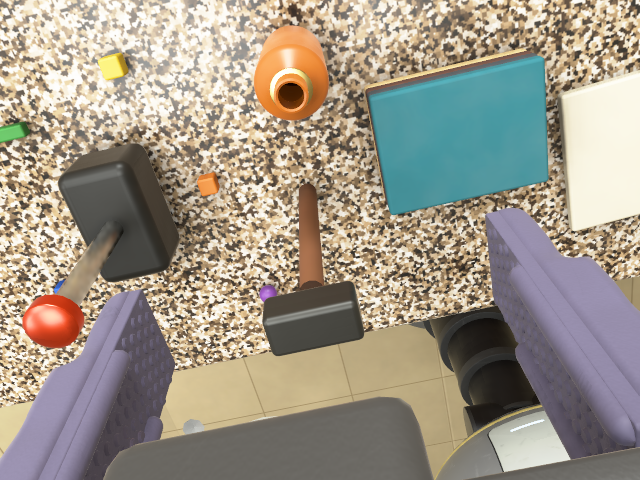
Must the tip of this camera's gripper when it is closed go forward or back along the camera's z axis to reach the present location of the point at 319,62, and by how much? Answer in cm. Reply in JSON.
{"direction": "forward", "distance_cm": 18.7}

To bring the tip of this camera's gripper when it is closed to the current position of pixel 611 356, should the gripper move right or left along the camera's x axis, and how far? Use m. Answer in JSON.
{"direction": "right", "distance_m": 0.049}

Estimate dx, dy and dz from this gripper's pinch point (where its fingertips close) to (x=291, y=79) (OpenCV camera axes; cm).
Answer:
(-1.7, -10.7, 16.2)

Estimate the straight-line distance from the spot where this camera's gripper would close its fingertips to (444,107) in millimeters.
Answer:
298

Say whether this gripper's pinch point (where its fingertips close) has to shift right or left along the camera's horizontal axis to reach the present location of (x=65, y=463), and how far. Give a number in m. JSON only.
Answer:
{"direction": "left", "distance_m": 0.047}

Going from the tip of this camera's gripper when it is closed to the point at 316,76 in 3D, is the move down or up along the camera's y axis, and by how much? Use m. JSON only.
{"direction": "up", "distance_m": 0.116}

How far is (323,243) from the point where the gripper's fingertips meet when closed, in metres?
0.359

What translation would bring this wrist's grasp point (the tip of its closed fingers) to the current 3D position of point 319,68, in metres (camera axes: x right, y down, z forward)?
(-0.001, -0.121, 0.187)

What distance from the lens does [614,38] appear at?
440mm

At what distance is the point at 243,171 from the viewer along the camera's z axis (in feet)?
1.576

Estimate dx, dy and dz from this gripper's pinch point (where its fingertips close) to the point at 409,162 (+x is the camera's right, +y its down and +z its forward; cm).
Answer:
(7.0, -7.6, 27.8)

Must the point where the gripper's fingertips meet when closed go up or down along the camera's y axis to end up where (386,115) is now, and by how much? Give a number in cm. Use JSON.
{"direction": "up", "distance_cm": 10.8}

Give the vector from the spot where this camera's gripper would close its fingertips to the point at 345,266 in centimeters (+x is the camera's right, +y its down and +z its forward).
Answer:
(2.4, 1.0, 37.1)

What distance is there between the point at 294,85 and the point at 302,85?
12.8 cm

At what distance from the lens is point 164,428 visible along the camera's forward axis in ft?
6.125

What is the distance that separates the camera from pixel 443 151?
43.2 cm

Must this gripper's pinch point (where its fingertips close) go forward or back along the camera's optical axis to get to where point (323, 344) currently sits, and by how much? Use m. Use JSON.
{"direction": "forward", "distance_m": 0.160}

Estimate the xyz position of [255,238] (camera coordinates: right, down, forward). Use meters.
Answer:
(-0.059, -0.001, 0.511)

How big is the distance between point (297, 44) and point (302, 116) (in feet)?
0.144

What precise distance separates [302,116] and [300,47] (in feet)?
0.139
